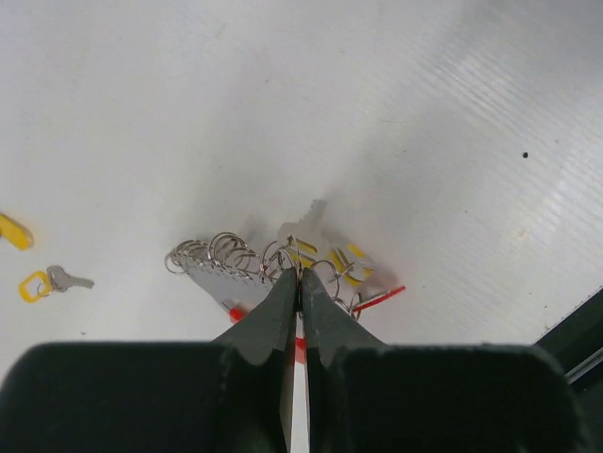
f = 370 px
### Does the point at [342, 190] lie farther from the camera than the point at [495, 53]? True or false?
true

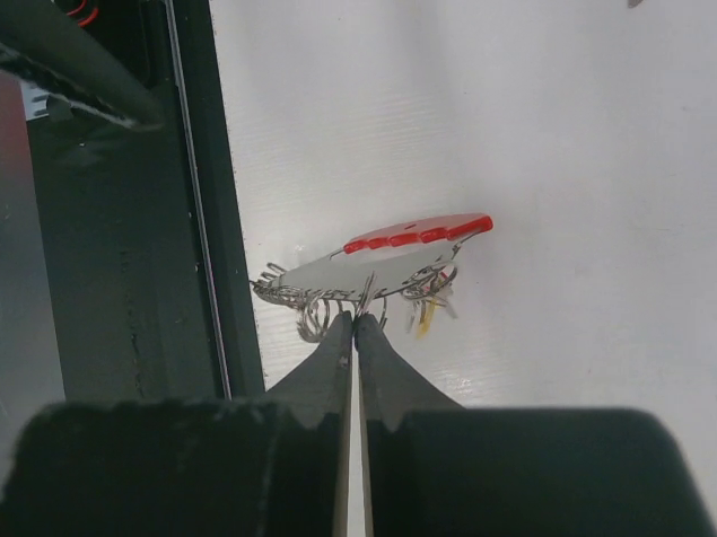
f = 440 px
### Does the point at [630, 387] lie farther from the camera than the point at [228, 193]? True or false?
false

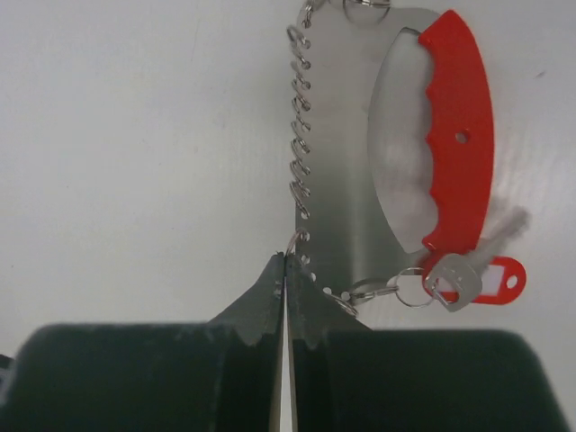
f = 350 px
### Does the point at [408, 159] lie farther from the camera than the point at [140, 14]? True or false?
false

